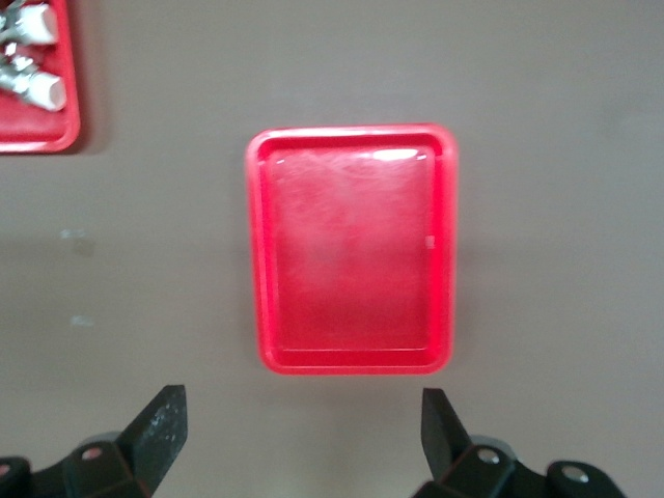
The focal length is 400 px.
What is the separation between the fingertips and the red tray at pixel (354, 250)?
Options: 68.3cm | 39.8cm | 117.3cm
39.8cm
